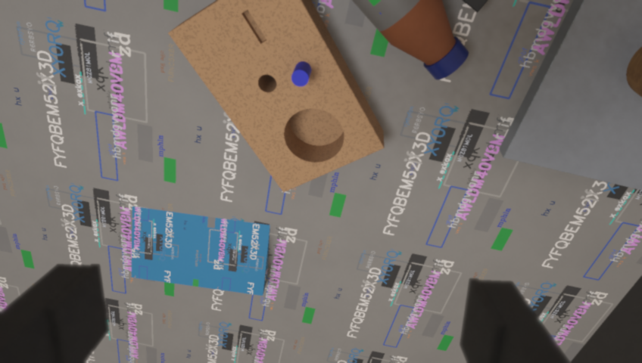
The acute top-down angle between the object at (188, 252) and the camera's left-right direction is 6°.
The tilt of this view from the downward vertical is 34°.
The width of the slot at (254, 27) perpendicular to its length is 6 millimetres.
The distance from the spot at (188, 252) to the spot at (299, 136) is 180 millimetres.
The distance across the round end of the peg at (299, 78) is 12 millimetres.
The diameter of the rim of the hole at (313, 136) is 49 millimetres.
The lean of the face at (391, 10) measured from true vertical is 78°.
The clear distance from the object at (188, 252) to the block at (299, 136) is 66 millimetres.
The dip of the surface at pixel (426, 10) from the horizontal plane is 31°.
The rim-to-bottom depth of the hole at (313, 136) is 29 millimetres.
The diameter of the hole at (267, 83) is 14 millimetres.
